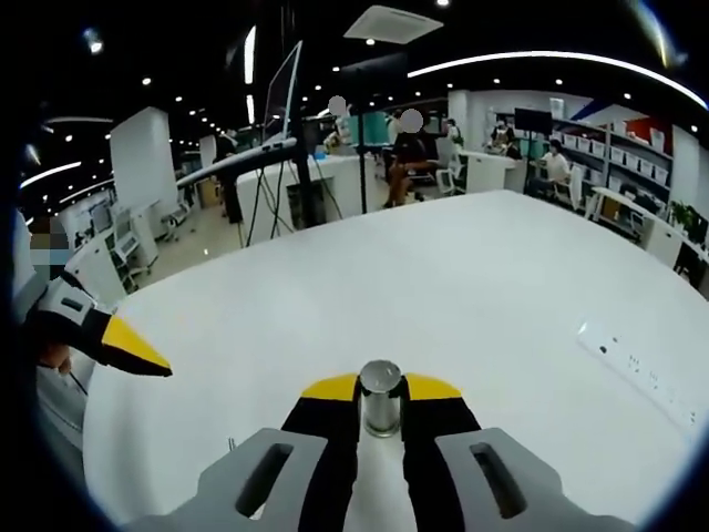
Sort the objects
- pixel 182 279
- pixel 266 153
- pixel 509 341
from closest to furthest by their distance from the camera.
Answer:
pixel 509 341 < pixel 182 279 < pixel 266 153

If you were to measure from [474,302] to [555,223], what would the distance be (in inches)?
17.34

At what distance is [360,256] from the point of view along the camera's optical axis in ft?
1.108

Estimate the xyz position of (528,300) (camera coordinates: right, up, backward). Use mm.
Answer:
(186, -36, -227)

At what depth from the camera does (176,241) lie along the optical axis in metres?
2.759

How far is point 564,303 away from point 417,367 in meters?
0.210

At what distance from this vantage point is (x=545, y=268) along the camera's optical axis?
281 millimetres

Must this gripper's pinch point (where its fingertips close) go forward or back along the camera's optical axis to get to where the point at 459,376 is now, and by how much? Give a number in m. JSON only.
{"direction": "forward", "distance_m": 0.036}

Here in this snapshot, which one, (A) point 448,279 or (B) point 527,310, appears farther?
(A) point 448,279

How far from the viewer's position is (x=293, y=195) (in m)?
1.786

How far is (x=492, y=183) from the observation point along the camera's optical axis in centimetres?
284.6

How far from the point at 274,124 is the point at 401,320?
1.844 ft

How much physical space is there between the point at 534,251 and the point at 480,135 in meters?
6.019

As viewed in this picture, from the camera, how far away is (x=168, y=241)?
280.3cm

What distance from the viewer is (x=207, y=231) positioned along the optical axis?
9.544 feet

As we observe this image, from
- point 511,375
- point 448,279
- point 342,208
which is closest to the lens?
point 511,375

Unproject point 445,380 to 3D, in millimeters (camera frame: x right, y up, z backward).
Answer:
(59, -86, -161)

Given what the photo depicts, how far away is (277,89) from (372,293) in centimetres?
59.3

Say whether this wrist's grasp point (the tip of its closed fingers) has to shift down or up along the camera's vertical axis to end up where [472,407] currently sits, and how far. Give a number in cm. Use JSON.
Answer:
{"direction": "down", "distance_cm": 3.7}

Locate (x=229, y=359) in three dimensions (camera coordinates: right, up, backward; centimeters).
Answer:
(-13.1, -8.4, -18.1)

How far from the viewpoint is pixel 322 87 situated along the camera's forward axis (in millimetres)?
3601

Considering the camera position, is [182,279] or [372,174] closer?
[182,279]

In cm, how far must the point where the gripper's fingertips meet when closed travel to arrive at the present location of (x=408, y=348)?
7.3

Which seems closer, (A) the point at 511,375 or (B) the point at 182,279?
(A) the point at 511,375

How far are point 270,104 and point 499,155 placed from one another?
417.9 centimetres

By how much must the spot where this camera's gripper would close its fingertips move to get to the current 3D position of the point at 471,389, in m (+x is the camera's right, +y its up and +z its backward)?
(0.073, -0.029, -0.024)

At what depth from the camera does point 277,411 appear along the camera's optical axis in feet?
0.464
